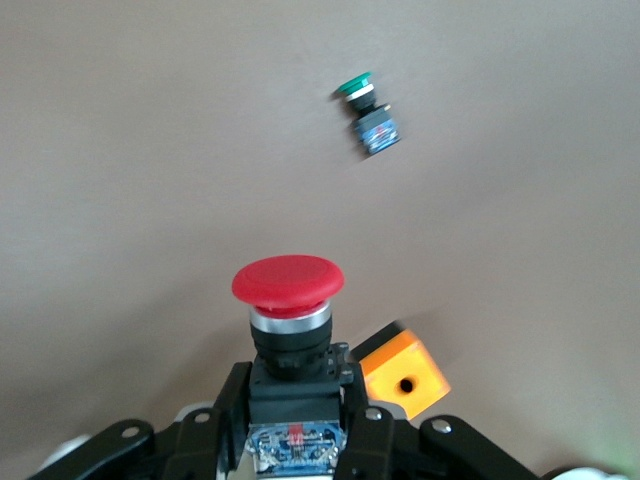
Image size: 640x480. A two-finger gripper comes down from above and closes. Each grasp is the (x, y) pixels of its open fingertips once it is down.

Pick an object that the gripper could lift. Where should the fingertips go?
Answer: [[342, 127], [389, 104]]

